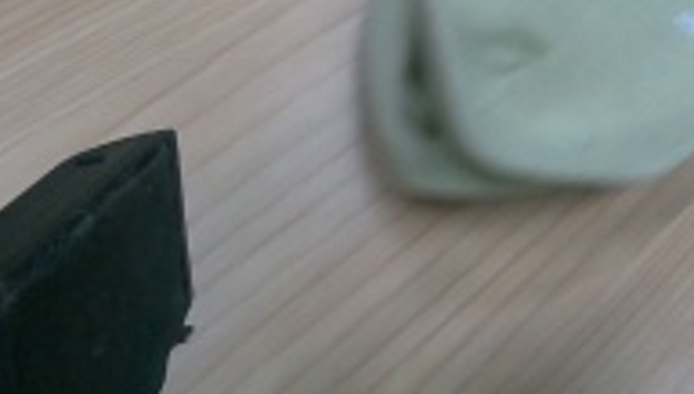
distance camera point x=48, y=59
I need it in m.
0.158 m
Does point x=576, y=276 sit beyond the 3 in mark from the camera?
yes
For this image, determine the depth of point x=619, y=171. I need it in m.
0.150 m
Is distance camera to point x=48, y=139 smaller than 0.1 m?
no
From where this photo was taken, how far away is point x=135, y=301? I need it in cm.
8.6 cm
